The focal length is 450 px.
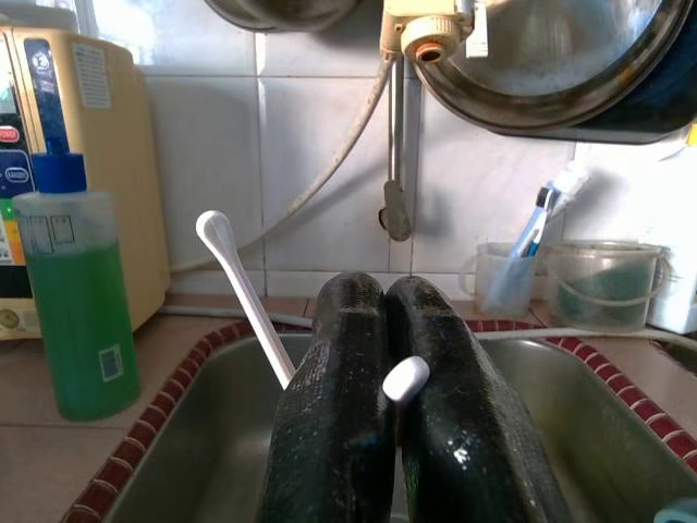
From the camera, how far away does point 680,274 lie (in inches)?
18.85

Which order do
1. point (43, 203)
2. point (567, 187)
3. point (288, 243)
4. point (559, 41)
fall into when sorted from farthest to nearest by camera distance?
point (288, 243) > point (567, 187) > point (559, 41) > point (43, 203)

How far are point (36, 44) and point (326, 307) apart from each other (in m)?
0.38

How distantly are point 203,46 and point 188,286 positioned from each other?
293mm

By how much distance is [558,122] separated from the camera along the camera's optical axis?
476 millimetres

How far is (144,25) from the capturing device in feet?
1.62

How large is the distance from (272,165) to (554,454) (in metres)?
0.46

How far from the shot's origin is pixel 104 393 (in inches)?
13.15

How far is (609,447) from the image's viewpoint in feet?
1.29

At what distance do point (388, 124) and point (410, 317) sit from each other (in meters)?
0.47

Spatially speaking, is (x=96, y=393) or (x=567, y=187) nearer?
(x=96, y=393)

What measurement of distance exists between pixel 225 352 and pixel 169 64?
1.105ft

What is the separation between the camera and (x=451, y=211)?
0.55 m

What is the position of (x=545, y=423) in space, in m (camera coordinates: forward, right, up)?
(0.493, 0.220, -0.184)

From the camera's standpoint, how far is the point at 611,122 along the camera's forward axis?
0.48 m

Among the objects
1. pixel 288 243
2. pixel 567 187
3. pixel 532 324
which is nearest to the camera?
pixel 567 187

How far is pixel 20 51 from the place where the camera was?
334mm

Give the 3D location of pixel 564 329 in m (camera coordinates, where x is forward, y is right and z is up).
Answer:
(0.483, 0.237, -0.077)

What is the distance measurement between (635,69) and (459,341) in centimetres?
50.1

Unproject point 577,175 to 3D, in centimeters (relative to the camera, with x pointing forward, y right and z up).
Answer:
(45.9, 23.9, 8.9)

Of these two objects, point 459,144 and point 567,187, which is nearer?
point 567,187

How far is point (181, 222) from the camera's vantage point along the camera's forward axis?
0.55 meters

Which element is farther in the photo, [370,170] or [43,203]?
[370,170]
